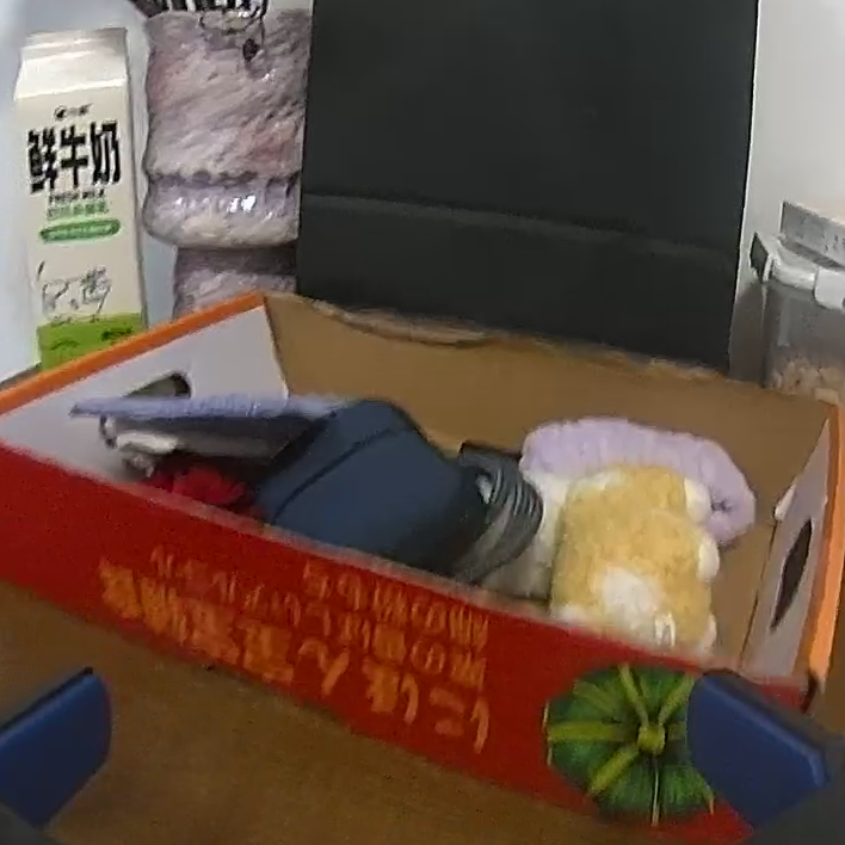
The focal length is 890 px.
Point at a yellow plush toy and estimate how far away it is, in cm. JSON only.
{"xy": [634, 573], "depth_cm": 27.4}
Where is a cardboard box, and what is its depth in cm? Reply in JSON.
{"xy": [442, 670], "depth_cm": 24.9}
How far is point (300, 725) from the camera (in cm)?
28.5
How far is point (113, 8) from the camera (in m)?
0.61
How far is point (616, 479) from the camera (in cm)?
32.6
